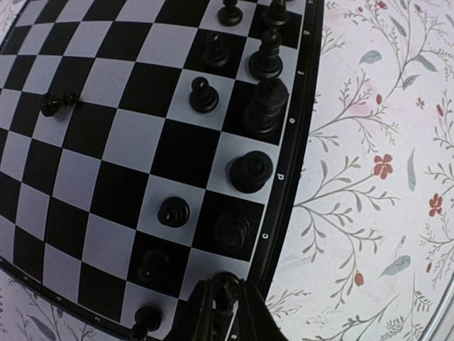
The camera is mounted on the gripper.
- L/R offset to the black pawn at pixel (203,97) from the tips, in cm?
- Left: 1.1 cm.
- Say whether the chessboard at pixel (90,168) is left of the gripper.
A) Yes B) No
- A) Yes
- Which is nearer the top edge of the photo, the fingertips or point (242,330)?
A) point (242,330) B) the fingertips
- B) the fingertips
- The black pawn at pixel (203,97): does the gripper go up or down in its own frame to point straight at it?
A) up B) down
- A) up
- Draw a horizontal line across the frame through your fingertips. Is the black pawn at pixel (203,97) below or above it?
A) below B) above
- B) above
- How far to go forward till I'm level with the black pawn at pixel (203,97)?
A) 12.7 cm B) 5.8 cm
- B) 5.8 cm
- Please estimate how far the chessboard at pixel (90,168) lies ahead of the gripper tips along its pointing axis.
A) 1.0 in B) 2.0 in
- B) 2.0 in
